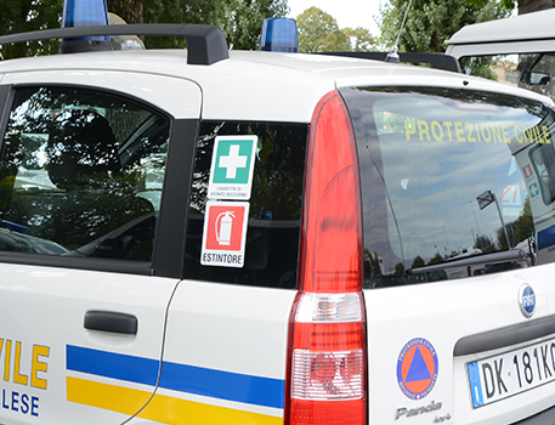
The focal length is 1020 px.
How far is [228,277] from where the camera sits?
9.14ft

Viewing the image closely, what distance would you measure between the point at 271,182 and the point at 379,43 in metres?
39.2

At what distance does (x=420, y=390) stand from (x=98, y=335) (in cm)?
94

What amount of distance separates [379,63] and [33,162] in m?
1.18

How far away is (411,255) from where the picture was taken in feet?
9.35

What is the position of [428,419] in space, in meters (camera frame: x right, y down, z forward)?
(0.41, 0.56, 2.77)

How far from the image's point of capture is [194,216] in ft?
9.50

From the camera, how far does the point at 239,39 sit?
41230 mm

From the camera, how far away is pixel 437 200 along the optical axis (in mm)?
2991

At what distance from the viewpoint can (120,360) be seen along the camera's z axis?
292cm

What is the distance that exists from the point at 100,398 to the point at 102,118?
2.96ft

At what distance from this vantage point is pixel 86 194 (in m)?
3.23

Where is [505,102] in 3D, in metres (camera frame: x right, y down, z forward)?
(0.74, -0.35, 3.46)

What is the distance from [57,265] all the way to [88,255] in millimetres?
118

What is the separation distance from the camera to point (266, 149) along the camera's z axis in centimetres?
283

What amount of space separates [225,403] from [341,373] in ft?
1.10

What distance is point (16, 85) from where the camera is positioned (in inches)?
139

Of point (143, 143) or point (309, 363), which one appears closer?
point (309, 363)

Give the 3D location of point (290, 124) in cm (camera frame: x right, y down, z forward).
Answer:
(3, -24, 281)
